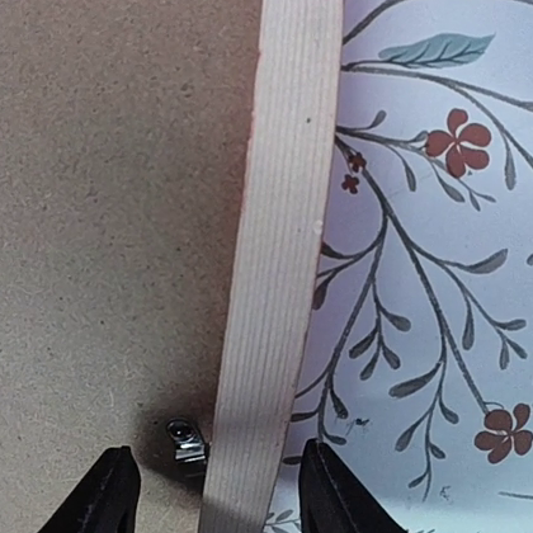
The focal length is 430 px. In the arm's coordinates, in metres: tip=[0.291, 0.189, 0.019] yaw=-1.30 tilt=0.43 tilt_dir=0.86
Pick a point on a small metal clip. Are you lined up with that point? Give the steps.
Small metal clip: pixel (192, 449)
Spot straight below the gripper: (216, 466)
Gap right in the picture ≈ -0.009 m
Gap up in the picture ≈ -0.001 m
Picture right, in the arm's axes = (cos(yaw), sin(yaw)) = (cos(-1.30), sin(-1.30)) = (0.267, -0.964)
Picture up, in the arm's axes = (-sin(yaw), cos(yaw)) = (0.964, 0.267)
Move = gap right × picture right + gap up × picture up = -0.009 × (0.267, -0.964) + (-0.001) × (0.964, 0.267) = (-0.003, 0.008) m
Target = tip + move = (0.291, 0.189) + (-0.003, 0.008) = (0.288, 0.197) m
Distance to move = √((-0.003)² + 0.008²) = 0.009 m
Lined up (within 0.02 m)? 0.009 < 0.02, so yes
